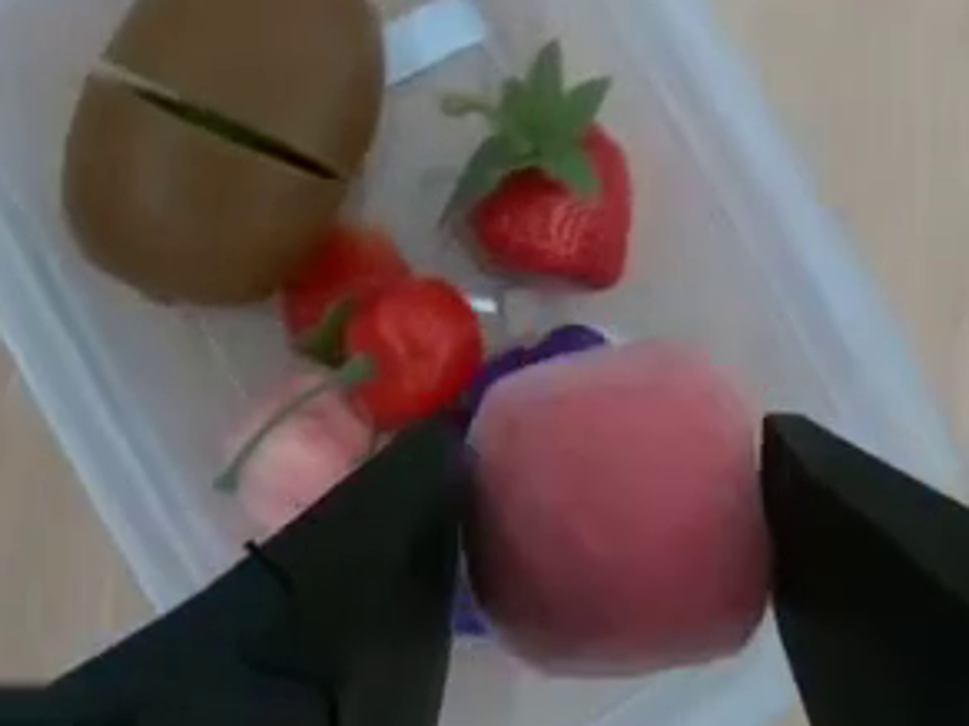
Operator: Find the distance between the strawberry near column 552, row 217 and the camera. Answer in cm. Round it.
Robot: 20 centimeters
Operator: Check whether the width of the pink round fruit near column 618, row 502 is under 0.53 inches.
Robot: no
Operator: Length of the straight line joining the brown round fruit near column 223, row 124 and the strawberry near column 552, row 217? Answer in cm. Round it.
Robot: 6 centimeters
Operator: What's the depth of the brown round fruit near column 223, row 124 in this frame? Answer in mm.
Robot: 172 millimeters
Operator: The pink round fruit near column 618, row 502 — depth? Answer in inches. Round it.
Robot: 4 inches
